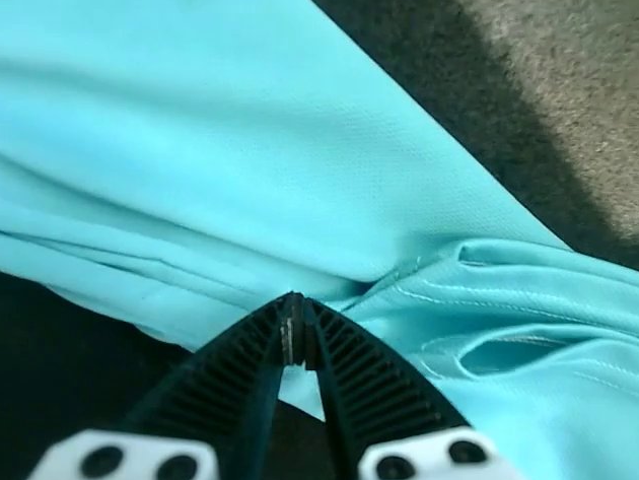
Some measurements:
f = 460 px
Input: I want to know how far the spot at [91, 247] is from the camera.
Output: 17.4cm
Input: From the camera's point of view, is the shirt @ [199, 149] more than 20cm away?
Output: no
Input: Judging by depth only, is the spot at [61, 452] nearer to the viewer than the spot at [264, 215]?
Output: yes
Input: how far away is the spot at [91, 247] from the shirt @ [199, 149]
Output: 5.9cm
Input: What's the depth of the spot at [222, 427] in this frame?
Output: 8.2cm
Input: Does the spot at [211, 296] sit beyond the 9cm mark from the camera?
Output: yes
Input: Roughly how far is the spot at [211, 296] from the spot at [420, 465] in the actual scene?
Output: 12.6cm
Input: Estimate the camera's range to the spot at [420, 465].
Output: 7.2cm
